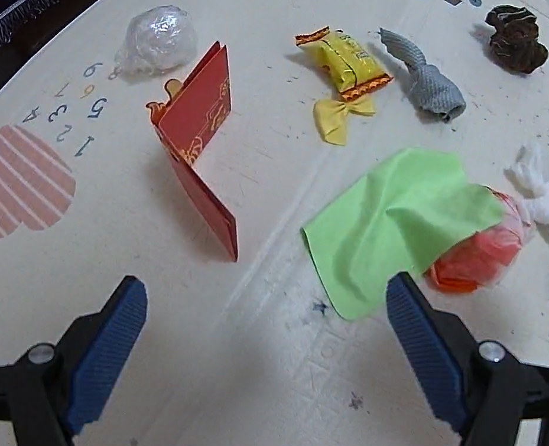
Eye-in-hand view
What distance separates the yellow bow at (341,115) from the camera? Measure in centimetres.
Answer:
31.3
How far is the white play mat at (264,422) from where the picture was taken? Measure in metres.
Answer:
0.233
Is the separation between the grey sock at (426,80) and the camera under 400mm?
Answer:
yes
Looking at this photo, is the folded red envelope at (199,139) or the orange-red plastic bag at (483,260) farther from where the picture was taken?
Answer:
folded red envelope
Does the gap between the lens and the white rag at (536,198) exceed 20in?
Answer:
no
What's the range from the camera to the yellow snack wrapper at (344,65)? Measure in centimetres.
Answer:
30.8
